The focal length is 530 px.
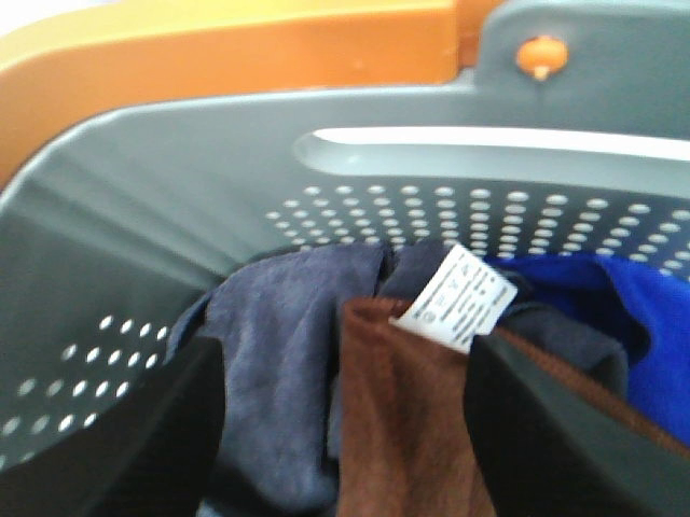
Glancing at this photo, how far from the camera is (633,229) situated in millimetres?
156

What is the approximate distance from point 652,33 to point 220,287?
0.17 metres

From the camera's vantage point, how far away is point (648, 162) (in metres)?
0.13

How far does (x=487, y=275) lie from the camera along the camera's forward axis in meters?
0.17

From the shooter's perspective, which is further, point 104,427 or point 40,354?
point 40,354

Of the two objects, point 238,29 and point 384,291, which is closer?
point 238,29

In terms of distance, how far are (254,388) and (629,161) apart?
0.437 feet

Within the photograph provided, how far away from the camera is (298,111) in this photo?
11.8cm

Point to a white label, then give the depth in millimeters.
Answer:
(453, 298), 170 millimeters

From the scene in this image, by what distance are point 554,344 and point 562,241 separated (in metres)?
0.03

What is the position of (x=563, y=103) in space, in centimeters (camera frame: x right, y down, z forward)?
(4.3, -2.6, 10.5)

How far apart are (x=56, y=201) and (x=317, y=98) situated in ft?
0.24

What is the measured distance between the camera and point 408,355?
160 mm

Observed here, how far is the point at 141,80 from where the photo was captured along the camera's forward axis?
112 mm

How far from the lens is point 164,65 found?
10.7cm

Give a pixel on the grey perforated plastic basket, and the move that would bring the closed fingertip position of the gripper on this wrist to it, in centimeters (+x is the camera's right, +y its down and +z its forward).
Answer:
(163,206), offset (-5.5, -4.0, 4.3)

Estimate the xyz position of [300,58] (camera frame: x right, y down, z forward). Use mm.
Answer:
(-8, -34, 102)

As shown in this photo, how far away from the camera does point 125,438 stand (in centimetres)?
7.7

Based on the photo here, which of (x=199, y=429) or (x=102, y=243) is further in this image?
(x=102, y=243)
